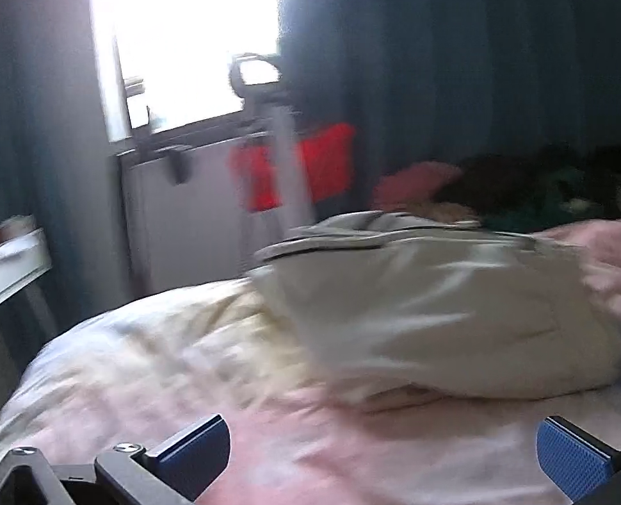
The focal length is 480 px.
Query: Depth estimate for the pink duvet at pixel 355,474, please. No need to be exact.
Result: around 31 centimeters
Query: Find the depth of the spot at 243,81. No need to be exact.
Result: around 109 centimeters
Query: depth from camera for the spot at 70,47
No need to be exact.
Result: around 167 centimeters
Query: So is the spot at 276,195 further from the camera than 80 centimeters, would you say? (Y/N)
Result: Y
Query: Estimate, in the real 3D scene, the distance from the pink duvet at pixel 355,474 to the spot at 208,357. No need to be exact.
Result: around 27 centimeters
